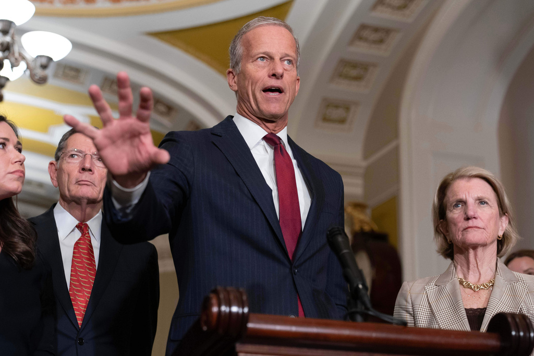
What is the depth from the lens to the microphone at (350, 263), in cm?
130.0
